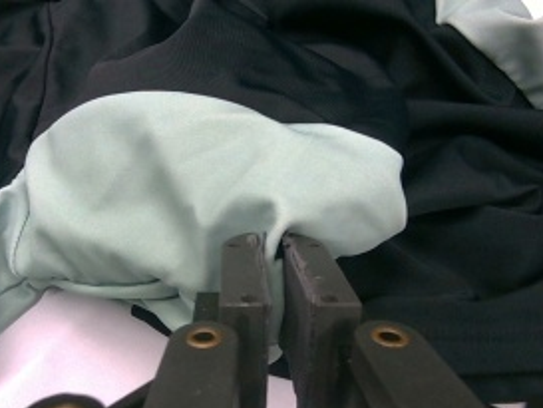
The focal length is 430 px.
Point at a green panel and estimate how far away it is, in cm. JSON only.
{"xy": [191, 180], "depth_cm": 11.9}
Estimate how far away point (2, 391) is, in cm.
16.1
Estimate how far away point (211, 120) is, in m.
0.125
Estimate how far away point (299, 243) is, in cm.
10.0
